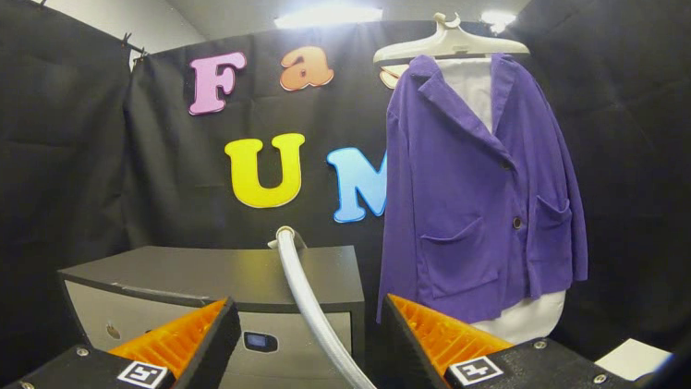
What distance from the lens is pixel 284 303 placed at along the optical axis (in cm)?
33.2

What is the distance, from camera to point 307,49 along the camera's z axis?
1.16 metres

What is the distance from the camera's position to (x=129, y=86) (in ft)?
3.39

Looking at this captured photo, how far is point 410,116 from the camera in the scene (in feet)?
1.80

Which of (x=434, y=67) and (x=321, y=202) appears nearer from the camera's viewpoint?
(x=434, y=67)

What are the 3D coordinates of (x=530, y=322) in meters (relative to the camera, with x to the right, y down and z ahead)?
(0.376, 0.296, 0.466)

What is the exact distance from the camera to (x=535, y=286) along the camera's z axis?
0.46 metres

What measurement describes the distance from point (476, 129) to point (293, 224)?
76.4 centimetres

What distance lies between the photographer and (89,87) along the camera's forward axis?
79.7 centimetres

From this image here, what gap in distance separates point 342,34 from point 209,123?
0.74 m

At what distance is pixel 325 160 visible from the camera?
111.3cm

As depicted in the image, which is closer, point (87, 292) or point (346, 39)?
point (87, 292)

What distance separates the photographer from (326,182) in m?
1.10

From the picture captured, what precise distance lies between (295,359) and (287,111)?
1.04 metres

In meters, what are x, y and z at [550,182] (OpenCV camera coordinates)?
(0.409, -0.017, 0.501)

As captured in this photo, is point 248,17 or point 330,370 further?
point 248,17

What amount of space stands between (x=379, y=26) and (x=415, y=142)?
100.6 cm

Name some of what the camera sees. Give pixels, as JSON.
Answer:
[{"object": "hanger", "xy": [452, 42]}]
